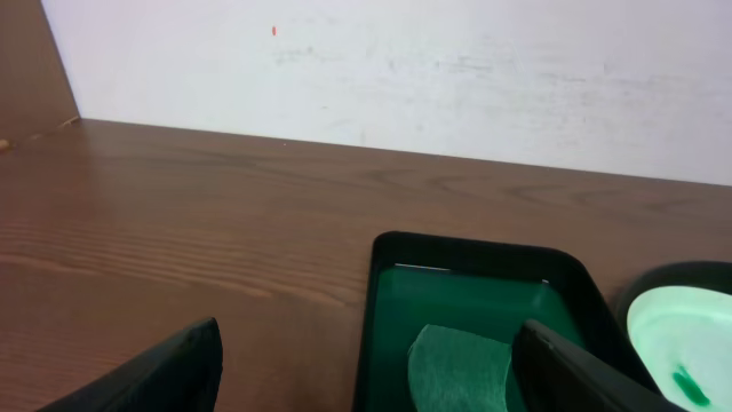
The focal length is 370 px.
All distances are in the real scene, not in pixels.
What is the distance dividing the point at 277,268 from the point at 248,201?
0.128 meters

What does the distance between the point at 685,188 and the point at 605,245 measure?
0.876 ft

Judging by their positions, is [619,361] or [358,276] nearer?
[619,361]

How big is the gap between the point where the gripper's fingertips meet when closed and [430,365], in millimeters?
165

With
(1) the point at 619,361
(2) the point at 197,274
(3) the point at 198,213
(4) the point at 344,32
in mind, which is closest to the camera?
(1) the point at 619,361

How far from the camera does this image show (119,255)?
0.351m

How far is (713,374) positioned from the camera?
275 millimetres

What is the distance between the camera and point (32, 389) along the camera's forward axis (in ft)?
0.784

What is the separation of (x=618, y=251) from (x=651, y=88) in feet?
0.868

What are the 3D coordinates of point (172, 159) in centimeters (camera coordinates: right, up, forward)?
(-28.2, 6.8, 52.8)

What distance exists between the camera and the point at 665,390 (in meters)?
0.259

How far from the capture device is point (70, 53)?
58.0 cm

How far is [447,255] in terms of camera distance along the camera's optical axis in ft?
1.151

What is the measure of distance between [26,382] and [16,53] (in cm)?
51.7

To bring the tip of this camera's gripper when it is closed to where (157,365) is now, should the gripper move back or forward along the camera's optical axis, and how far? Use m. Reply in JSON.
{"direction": "back", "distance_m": 0.027}

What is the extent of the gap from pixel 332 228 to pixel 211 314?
156 millimetres

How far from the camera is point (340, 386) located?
256 millimetres

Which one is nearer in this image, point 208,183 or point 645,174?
point 208,183

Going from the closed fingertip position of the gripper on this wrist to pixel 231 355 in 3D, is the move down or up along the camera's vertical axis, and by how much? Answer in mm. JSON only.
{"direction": "down", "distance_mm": 75}

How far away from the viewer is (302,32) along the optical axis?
1.726 ft

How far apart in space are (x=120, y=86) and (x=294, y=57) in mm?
301

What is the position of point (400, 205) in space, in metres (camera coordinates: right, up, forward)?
(0.039, 0.002, 0.465)

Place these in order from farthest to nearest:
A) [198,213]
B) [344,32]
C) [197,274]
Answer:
[344,32] > [198,213] > [197,274]

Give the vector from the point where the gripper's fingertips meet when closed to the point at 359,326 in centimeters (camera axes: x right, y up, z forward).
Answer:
(-0.7, -6.3, 20.6)

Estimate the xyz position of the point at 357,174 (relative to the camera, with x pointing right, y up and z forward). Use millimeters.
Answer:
(-17, 46, 527)

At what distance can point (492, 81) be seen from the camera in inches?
20.96

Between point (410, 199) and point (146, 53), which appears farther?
point (146, 53)
